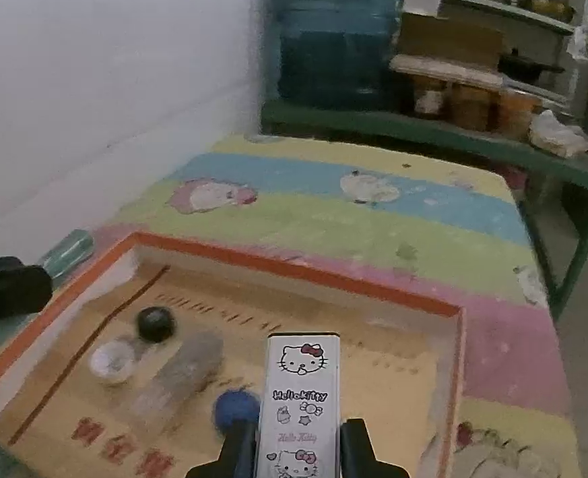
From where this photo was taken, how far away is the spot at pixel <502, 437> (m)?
0.227 meters

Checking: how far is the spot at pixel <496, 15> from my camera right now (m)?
1.669 meters

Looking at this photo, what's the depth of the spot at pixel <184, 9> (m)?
0.551 meters

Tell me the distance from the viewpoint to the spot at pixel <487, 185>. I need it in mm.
605 millimeters

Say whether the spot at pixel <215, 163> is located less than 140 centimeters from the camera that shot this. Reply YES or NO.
YES

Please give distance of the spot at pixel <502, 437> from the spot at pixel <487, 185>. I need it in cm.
46.7 centimeters

